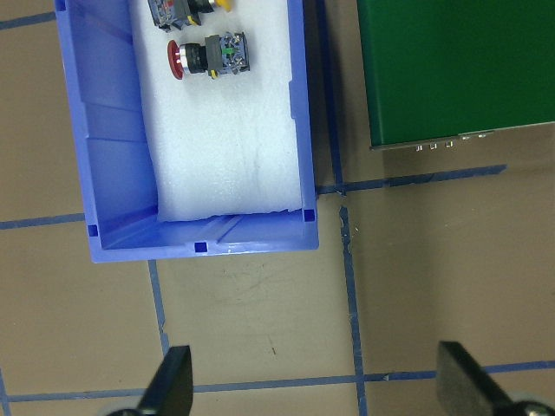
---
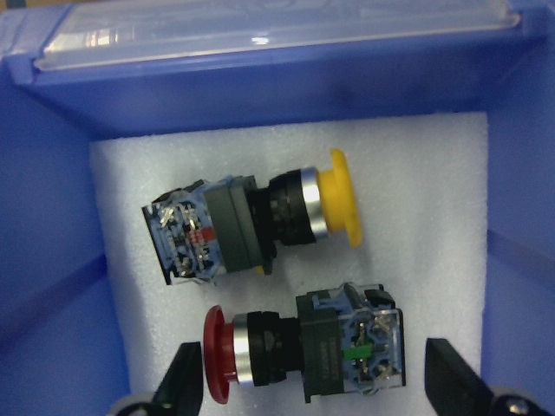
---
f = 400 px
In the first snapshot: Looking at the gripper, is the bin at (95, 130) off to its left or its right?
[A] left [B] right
A
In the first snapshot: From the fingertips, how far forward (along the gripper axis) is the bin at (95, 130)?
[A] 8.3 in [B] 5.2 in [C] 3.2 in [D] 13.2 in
A
